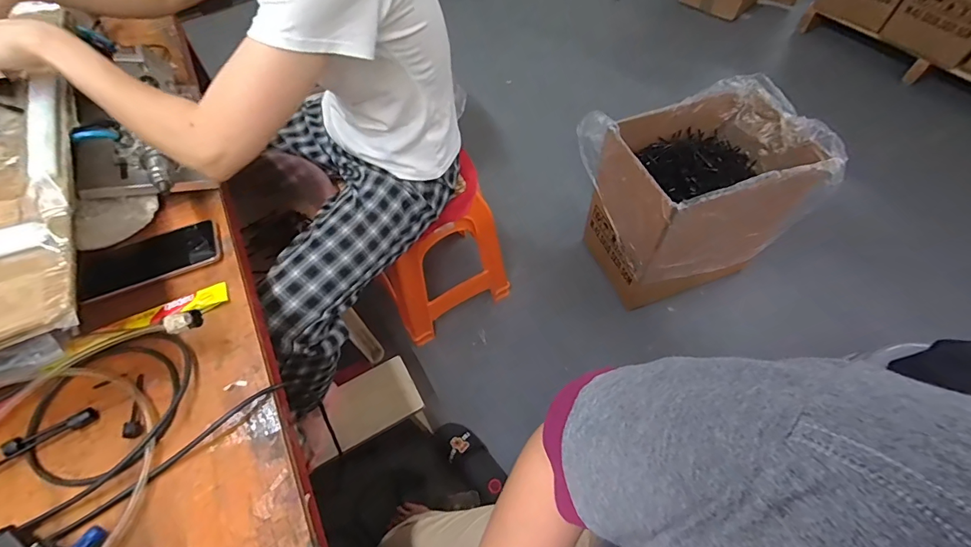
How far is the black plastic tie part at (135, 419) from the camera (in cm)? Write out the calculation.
Edge pixels: (143, 374), (125, 438)
True span ≈ 7.1 cm
Span in the image = √((143 − 125)² + (438 − 374)²) = 66 px
Focal length ≈ 430 px
Depth = focal length × true span ÷ span in the image = 430 × 7.1 ÷ 66 = 46.3 cm
